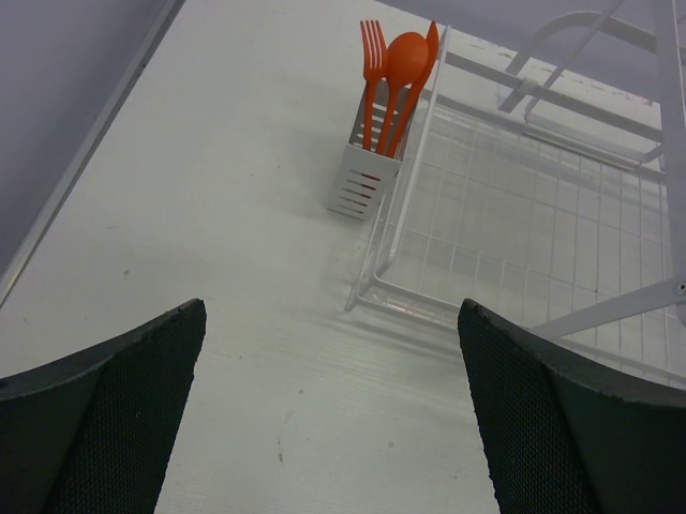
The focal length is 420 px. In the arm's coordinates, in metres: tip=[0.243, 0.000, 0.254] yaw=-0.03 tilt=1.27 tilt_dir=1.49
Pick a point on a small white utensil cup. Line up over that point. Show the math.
Small white utensil cup: at (362, 180)
Spot straight below the gripper: (286, 401)
Offset right in the picture ≈ 0.050 m
Offset up in the picture ≈ 0.179 m
Picture right, in the arm's axes = (cos(yaw), sin(yaw)) = (cos(-0.03), sin(-0.03)) = (1.000, -0.030)
Picture up, in the arm's axes = (-sin(yaw), cos(yaw)) = (0.030, 1.000)
Move = offset right × picture right + offset up × picture up = 0.050 × (1.000, -0.030) + 0.179 × (0.030, 1.000) = (0.055, 0.177) m
New position = tip + move = (0.243, 0.000) + (0.055, 0.177) = (0.298, 0.177) m
Length of the move = √(0.055² + 0.177²) = 0.185 m
Already lined up (within 0.02 m)? 0.185 ≥ 0.02, so no
